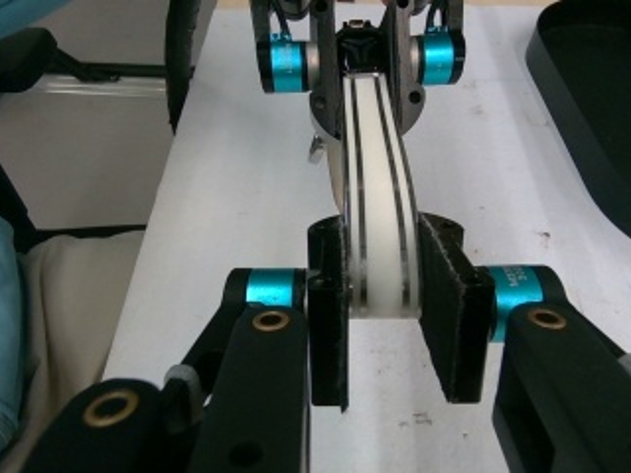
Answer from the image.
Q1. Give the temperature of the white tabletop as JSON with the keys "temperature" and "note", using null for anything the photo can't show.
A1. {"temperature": null, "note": "The photo can't show how warm or cold the tabletop is."}

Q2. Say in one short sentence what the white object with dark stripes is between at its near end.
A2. The striped white object is between two black gripper jaws.

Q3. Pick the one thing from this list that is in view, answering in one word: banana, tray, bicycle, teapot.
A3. Tray

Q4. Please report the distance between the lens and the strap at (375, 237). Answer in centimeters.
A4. roughly 8.4 cm

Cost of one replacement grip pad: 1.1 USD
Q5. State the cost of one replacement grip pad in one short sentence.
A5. One replacement grip pad costs 1.1 USD.

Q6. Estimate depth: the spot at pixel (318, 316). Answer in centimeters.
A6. roughly 7.1 cm

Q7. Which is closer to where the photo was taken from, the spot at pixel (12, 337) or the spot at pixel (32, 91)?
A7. the spot at pixel (12, 337)

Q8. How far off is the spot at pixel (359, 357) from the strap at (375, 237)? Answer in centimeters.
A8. roughly 15.6 cm

